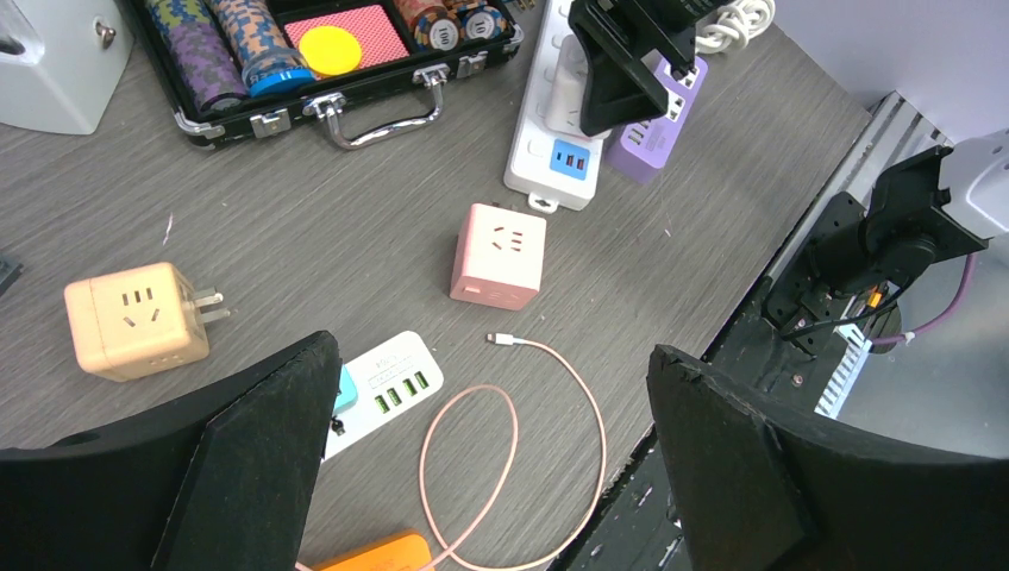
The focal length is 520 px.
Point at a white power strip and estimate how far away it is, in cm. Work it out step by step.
Position in the image: (398, 377)
Opposite edges: (350, 363), (387, 423)
Size in pixels = √((387 − 350)² + (423 − 363)²) = 70 px
Physical size ≈ 4.8 cm
Distance from the camera = focal length × physical size ÷ size in pixels = 520 × 4.8 ÷ 70 = 35.7 cm
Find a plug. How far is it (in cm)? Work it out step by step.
Position in the image: (138, 320)
Opposite edges: (138, 267), (160, 370)
Size in pixels = √((160 − 138)² + (370 − 267)²) = 105 px
Physical size ≈ 6.6 cm
Distance from the camera = focal length × physical size ÷ size in pixels = 520 × 6.6 ÷ 105 = 32.7 cm
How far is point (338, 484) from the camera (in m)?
0.355
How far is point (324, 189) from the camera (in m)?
0.417
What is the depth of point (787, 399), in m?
0.466
